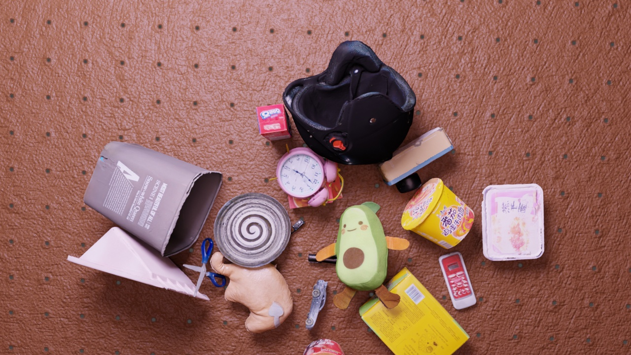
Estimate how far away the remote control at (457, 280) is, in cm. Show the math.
Edges: (448, 253), (466, 307)
Real size across the line of sight ~ 13.6 cm
Size in pixels = sqrt((466 - 448)**2 + (307 - 253)**2) = 57 px
Focal length ~ 450 px
Distance from the camera = focal length * real size / size in pixels = 450 * 13.6 / 57 = 107.4 cm
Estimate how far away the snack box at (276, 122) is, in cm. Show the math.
Edges: (271, 105), (276, 140)
Real size across the line of sight ~ 7.7 cm
Size in pixels = sqrt((276 - 271)**2 + (140 - 105)**2) = 35 px
Distance from the camera = focal length * real size / size in pixels = 450 * 7.7 / 35 = 99.0 cm
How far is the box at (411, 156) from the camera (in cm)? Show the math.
Edges: (382, 175), (448, 135)
Real size across the line of sight ~ 17.5 cm
Size in pixels = sqrt((448 - 382)**2 + (175 - 135)**2) = 77 px
Distance from the camera = focal length * real size / size in pixels = 450 * 17.5 / 77 = 102.3 cm
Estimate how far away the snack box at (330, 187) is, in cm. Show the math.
Edges: (290, 208), (344, 178)
Real size across the line of sight ~ 14.5 cm
Size in pixels = sqrt((344 - 290)**2 + (208 - 178)**2) = 62 px
Distance from the camera = focal length * real size / size in pixels = 450 * 14.5 / 62 = 105.2 cm
